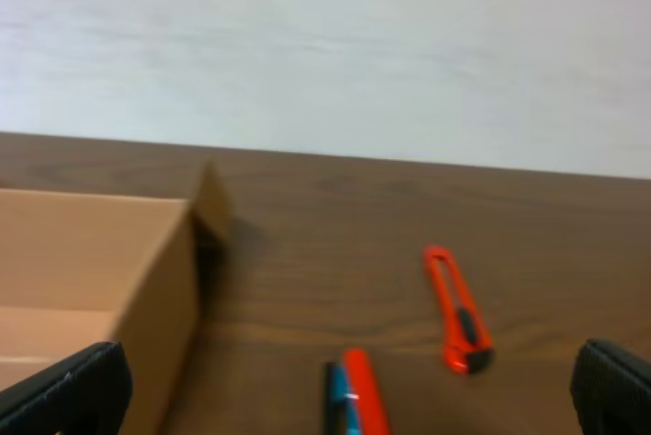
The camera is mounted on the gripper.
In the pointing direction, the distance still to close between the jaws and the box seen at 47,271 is 195 millimeters.
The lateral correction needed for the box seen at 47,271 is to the left.
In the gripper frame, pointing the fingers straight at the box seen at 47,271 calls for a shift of 210 millimeters left and 97 millimeters down.
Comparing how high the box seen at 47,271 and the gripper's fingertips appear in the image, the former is higher.
